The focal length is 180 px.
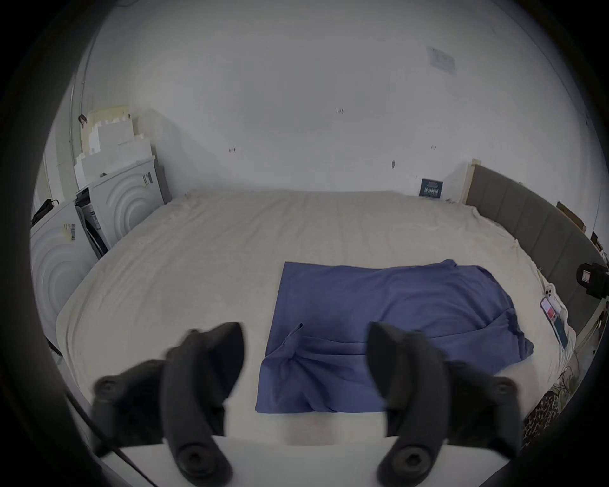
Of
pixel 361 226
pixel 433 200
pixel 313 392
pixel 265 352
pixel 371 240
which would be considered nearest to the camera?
pixel 313 392

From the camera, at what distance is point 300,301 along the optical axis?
364 mm

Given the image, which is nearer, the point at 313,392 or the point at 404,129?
the point at 313,392

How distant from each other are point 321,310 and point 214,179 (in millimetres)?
1126

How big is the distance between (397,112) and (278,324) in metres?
1.155

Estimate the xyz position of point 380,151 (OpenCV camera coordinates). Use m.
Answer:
(0.441, -0.539, 0.899)

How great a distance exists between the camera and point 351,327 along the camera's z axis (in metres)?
0.311

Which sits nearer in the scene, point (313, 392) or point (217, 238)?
point (313, 392)

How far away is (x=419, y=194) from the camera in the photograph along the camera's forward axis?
3.309ft

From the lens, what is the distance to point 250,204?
0.812 meters

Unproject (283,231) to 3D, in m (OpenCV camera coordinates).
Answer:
(-0.073, -0.040, 0.591)

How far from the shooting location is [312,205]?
0.793 meters

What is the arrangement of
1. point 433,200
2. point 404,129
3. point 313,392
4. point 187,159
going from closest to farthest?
point 313,392 → point 404,129 → point 433,200 → point 187,159

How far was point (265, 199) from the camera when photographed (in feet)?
2.858

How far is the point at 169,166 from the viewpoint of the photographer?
39.85 inches

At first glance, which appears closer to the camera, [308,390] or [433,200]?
[308,390]

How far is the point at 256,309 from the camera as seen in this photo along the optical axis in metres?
0.345

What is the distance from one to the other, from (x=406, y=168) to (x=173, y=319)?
1278mm

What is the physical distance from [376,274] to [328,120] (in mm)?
862

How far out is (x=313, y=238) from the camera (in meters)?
0.559

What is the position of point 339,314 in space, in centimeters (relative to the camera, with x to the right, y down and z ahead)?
(6.9, 14.0, 33.6)

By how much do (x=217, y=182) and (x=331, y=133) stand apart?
2.609 ft

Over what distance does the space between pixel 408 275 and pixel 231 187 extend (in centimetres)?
111.8
